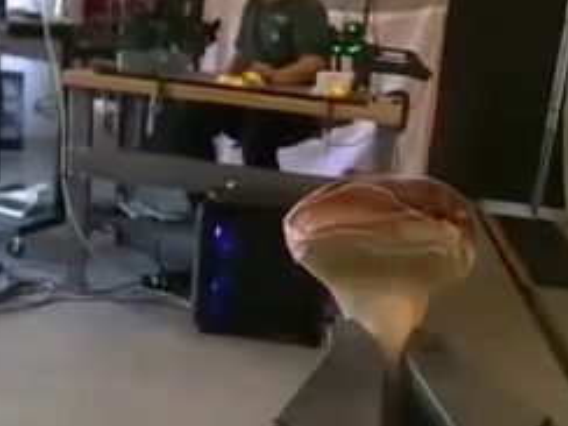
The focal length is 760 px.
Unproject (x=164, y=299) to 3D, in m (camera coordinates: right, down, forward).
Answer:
(-0.503, 0.369, 3.249)

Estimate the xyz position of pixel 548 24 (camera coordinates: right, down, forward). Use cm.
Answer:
(157.2, -111.7, 440.8)

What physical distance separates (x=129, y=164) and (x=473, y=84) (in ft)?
7.520

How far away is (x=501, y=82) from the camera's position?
4.507 m

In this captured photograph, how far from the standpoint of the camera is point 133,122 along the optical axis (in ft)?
11.319

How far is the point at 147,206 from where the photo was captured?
3756 mm

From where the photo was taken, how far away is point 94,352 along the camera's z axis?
2667 mm

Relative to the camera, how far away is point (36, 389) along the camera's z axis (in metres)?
2.367

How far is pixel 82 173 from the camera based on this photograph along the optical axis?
337.1 centimetres

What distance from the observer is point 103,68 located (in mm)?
3209

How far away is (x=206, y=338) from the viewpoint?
2.881 meters

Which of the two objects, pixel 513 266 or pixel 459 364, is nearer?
pixel 459 364

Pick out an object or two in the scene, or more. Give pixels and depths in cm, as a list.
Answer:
- tan mushroom (380, 254): 10.4 cm

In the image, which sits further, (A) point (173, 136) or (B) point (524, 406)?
(A) point (173, 136)

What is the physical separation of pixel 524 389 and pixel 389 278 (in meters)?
2.592

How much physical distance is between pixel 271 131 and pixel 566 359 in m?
1.486

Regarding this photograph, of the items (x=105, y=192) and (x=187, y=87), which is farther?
(x=105, y=192)

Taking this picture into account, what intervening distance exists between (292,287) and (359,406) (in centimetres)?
285.3
